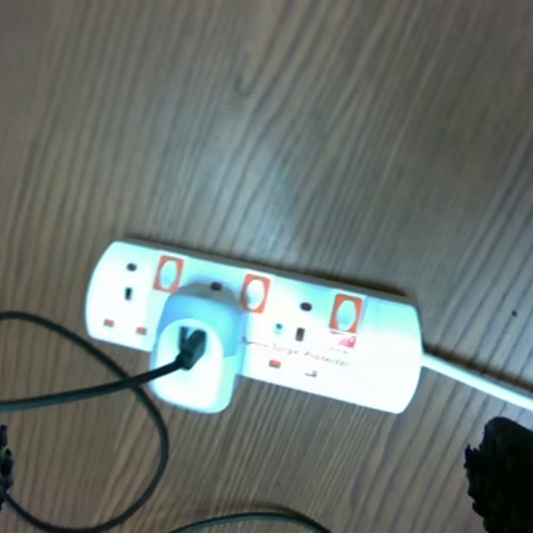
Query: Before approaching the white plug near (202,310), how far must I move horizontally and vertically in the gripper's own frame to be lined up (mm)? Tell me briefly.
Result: Shift 26 millimetres left and 57 millimetres down.
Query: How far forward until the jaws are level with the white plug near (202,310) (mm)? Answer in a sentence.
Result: The forward offset of the white plug near (202,310) from the gripper's fingertips along the gripper's pointing direction is 151 millimetres.
